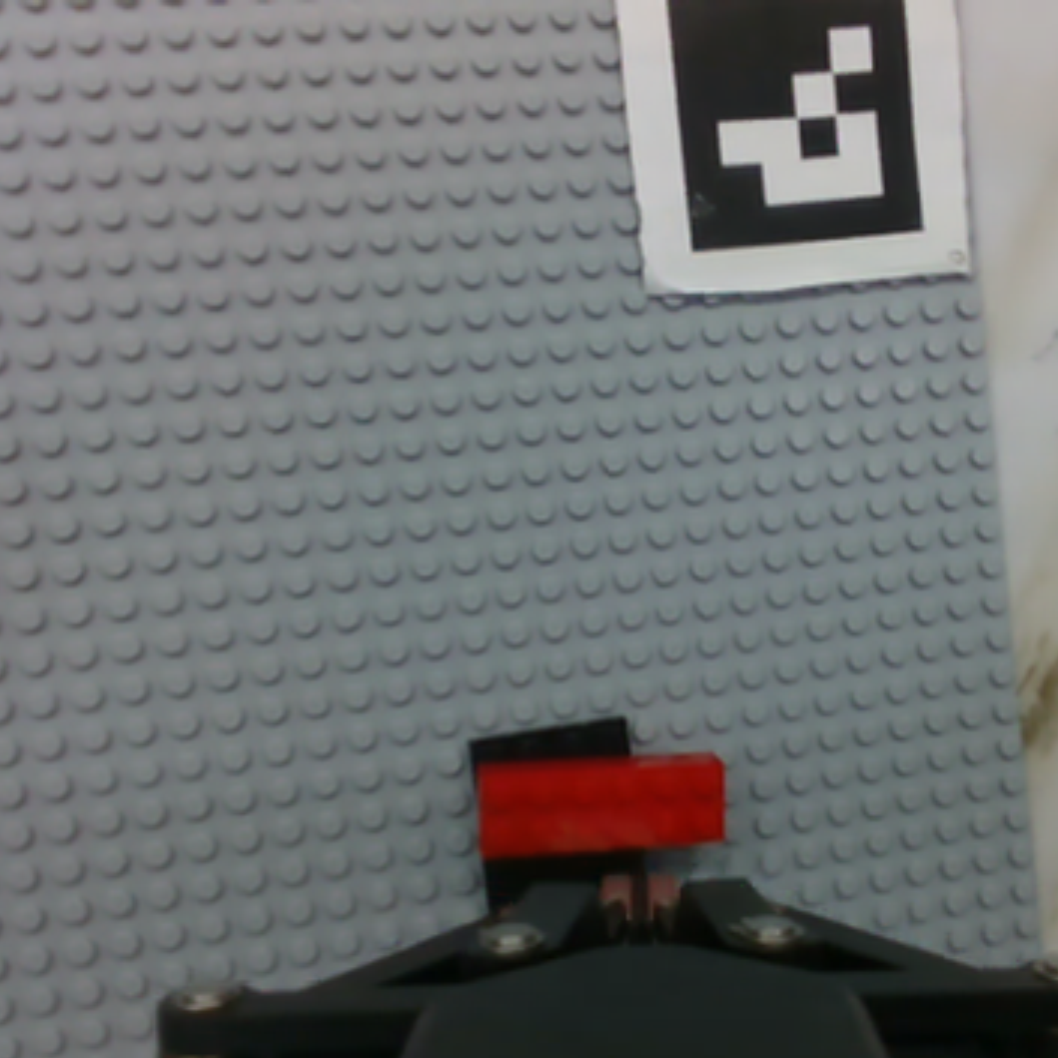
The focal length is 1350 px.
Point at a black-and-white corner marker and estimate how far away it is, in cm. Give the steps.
Location: (792, 94)
Edges: (630, 148), (962, 134)
Apparent size = sqrt((962 - 630)^2 + (148 - 134)^2) = 332 px
True size ≈ 7.1 cm
Distance = focal length * true size / apparent size = 1350 * 7.1 / 332 = 28.9 cm
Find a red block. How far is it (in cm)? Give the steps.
Location: (606, 804)
Edges: (482, 811), (724, 800)
Apparent size = sqrt((724 - 482)^2 + (811 - 800)^2) = 242 px
True size ≈ 4.8 cm
Distance = focal length * true size / apparent size = 1350 * 4.8 / 242 = 26.8 cm
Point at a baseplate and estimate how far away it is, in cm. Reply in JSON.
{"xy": [247, 484], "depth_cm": 25.9}
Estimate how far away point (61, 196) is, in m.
0.25
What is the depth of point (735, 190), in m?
0.28
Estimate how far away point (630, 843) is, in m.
0.27
